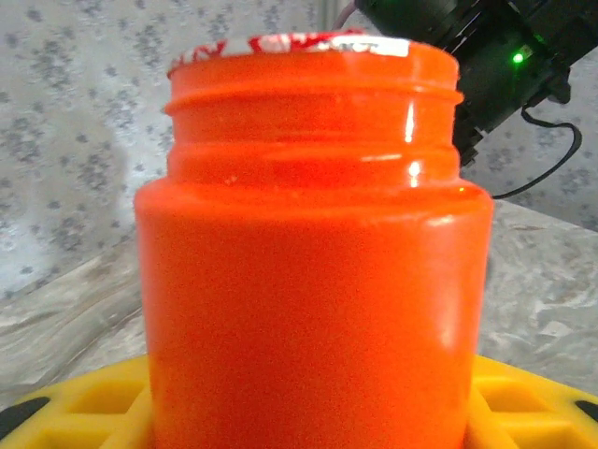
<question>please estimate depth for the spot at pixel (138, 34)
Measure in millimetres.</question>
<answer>447 mm</answer>
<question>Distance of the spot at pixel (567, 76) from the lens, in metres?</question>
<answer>0.21 m</answer>
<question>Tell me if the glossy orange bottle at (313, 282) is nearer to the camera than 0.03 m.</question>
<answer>no</answer>
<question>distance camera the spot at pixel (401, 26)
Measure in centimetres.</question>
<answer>22 cm</answer>
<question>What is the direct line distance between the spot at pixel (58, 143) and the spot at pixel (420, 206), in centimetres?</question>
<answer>49 cm</answer>
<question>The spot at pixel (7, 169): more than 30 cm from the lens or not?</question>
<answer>yes</answer>
